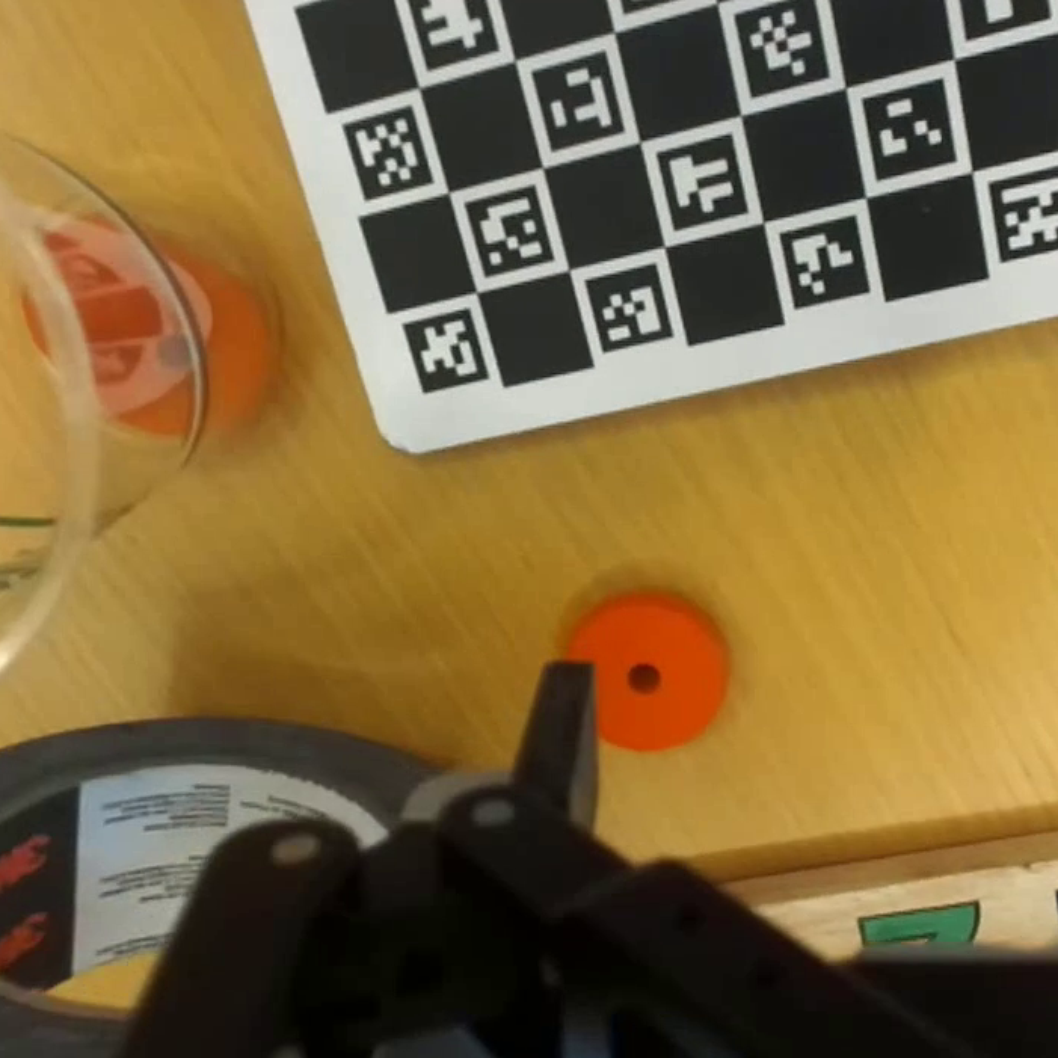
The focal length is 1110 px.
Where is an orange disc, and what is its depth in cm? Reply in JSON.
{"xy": [678, 702], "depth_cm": 25.0}
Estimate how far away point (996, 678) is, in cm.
25.3
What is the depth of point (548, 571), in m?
0.254
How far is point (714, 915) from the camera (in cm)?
9.1
